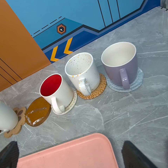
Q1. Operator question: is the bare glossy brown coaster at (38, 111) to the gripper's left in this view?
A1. Yes.

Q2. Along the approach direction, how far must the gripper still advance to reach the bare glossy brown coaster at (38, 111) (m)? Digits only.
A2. 0.275

